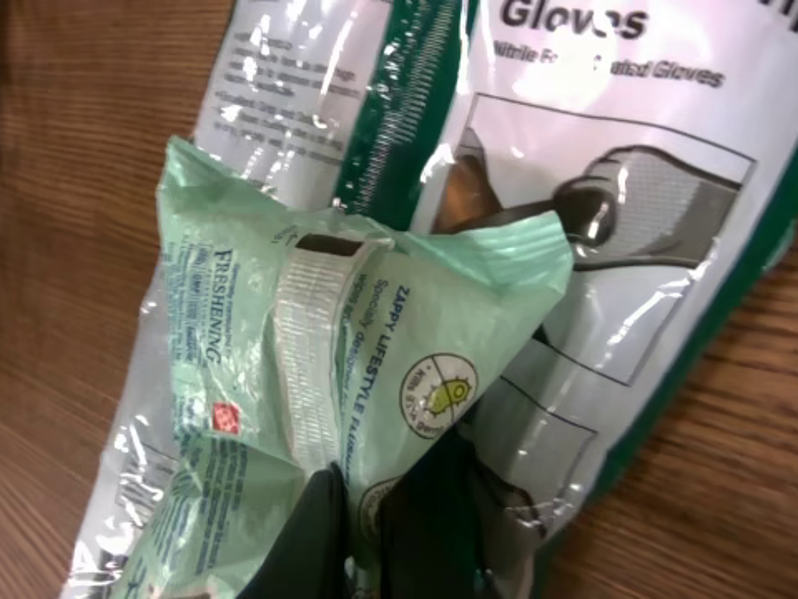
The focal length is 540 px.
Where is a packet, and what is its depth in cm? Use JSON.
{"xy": [351, 325], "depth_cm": 8.1}
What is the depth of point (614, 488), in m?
0.101
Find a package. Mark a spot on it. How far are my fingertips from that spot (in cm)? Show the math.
Where the fingertips would meet: at (361, 496), depth ≈ 9.5 cm
Package: at (657, 117), depth ≈ 8.3 cm
Ahead = object depth − fingertip depth = 8.3 − 9.5 = -1.2 cm
Right of the fingertips ≈ 4.6 cm
Down from the fingertips ≈ -6.3 cm
Straight-line distance = √(ahead² + right² + down²) = √((-1.2)² + 4.6² + (-6.3)²) = 7.9 cm
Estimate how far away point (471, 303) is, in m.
0.079
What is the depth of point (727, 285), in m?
0.081
